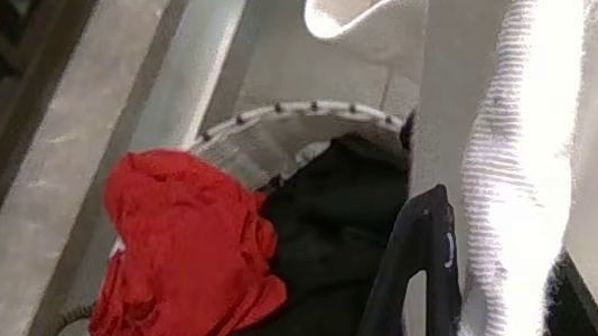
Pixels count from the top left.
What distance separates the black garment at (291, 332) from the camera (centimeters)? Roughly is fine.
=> ~62 cm
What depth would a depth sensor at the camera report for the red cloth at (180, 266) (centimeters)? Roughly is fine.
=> ~63 cm
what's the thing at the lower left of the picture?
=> it's a crumpled piece of red fabric.
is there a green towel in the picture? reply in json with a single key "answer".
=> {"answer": "no"}
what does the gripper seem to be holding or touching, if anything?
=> a white ribbed cloth
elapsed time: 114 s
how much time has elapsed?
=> 114 seconds
